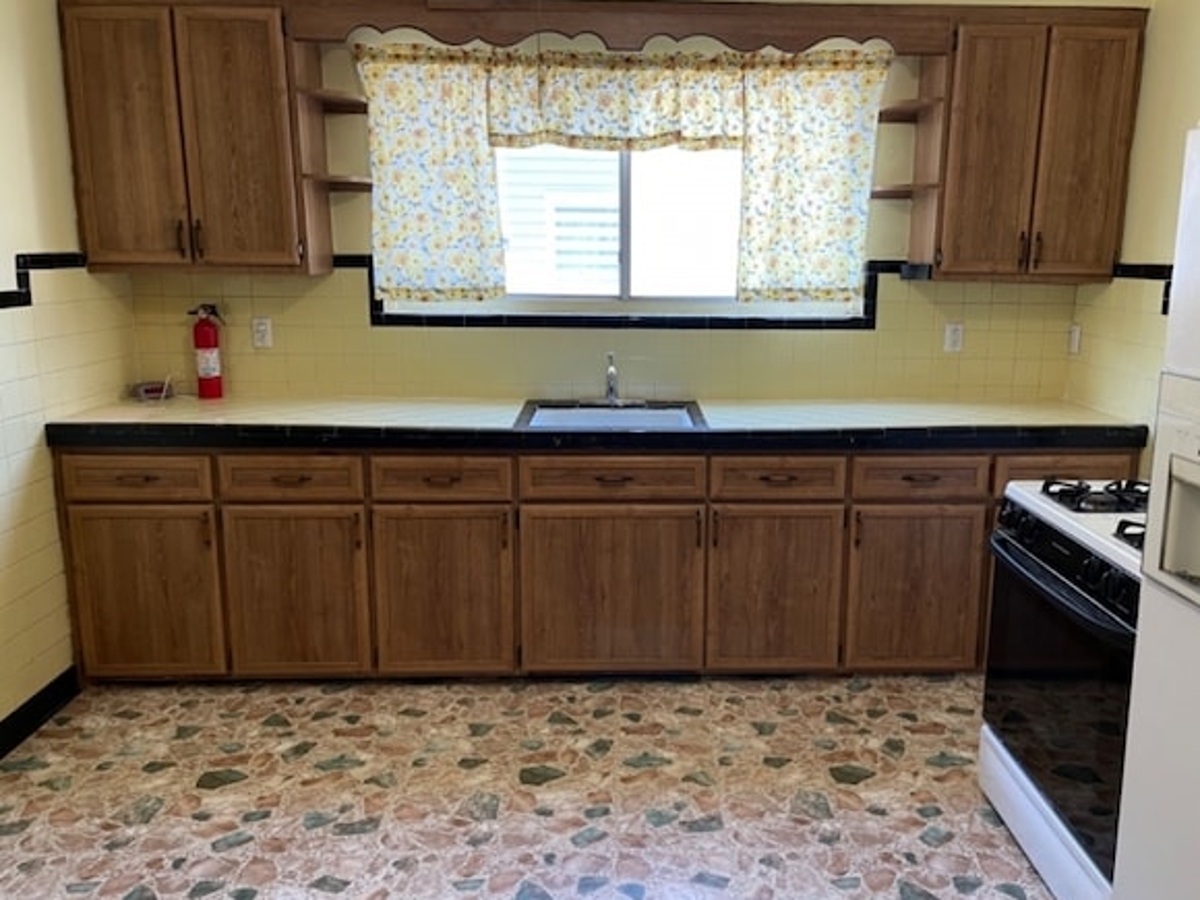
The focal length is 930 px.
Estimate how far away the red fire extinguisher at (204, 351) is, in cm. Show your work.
Edge pixels: (204, 303), (212, 400)
Real size ~ 36.5 cm
Apparent size = sqrt((212 - 204)**2 + (400 - 303)**2) = 97 px
Distance = focal length * real size / apparent size = 930 * 36.5 / 97 = 349.9 cm
